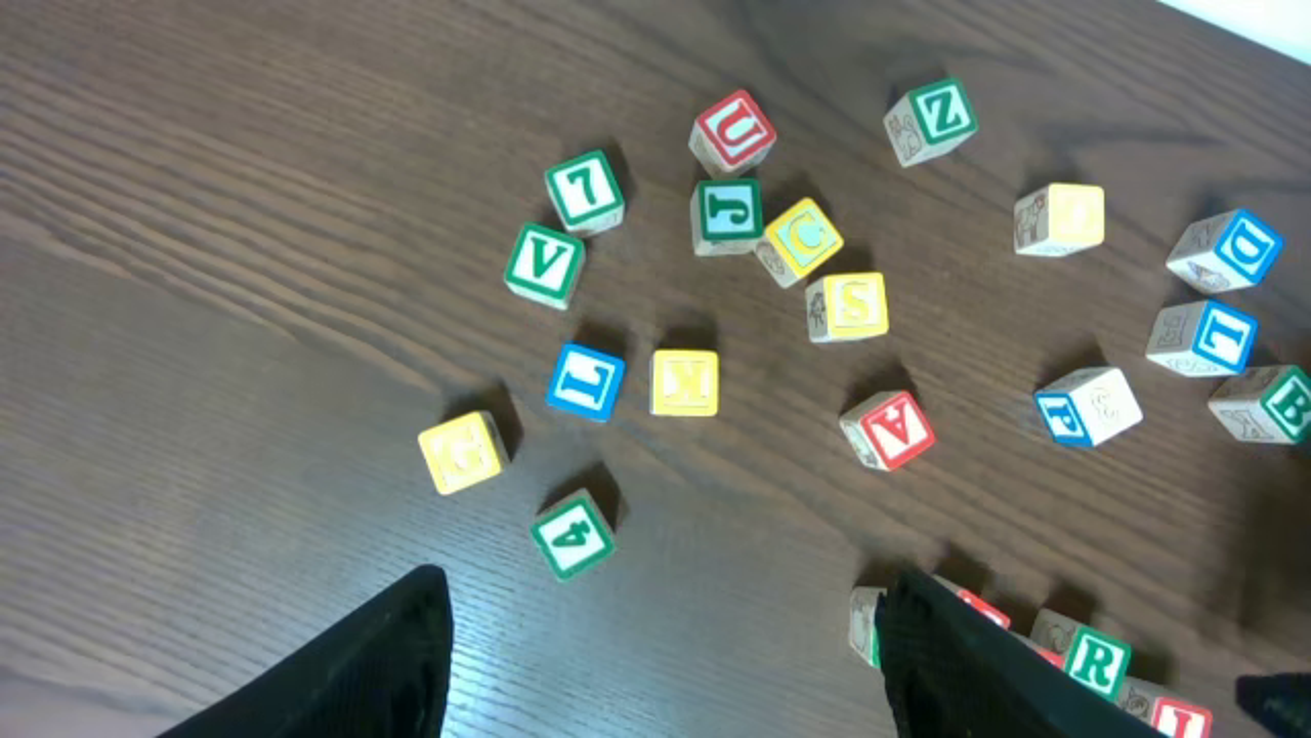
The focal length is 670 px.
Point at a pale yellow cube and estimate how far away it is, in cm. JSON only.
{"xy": [844, 298], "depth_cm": 32.1}
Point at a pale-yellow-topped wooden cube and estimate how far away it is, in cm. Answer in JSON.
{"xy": [1062, 212], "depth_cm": 33.3}
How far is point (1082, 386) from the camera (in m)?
0.329
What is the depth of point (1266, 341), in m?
0.370
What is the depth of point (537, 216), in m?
0.341
